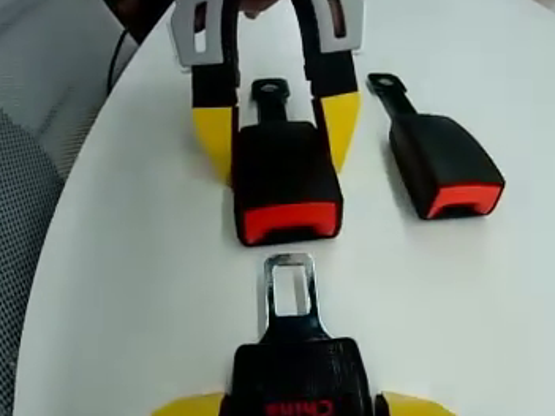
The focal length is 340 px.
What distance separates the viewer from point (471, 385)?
0.117m

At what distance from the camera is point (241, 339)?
138 millimetres

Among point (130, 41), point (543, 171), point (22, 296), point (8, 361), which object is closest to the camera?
point (8, 361)

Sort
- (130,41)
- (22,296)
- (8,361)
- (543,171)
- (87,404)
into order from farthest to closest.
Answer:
1. (130,41)
2. (543,171)
3. (22,296)
4. (8,361)
5. (87,404)

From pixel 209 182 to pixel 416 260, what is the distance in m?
0.126

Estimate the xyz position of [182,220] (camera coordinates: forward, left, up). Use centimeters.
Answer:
(18.2, 5.3, -0.6)

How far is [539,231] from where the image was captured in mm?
171

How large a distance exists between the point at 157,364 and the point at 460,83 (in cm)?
35.5

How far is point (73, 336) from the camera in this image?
0.452 ft

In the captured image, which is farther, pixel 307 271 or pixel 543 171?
pixel 543 171

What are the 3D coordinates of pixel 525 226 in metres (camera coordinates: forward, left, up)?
(0.174, -0.159, -0.006)

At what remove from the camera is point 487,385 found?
11.5 centimetres

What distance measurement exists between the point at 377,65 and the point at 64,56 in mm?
313

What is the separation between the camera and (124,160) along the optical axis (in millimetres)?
221

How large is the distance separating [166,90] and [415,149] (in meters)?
0.217

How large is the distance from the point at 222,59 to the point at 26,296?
0.633 feet

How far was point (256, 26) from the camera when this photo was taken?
1.259 feet

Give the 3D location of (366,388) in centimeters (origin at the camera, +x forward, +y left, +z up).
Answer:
(10.7, -3.2, -6.5)

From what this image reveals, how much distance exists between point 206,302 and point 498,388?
146mm

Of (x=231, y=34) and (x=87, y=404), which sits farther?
(x=231, y=34)

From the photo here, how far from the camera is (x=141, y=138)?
0.775 ft

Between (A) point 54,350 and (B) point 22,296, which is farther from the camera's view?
(B) point 22,296

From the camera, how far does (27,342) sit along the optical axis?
13.4 centimetres
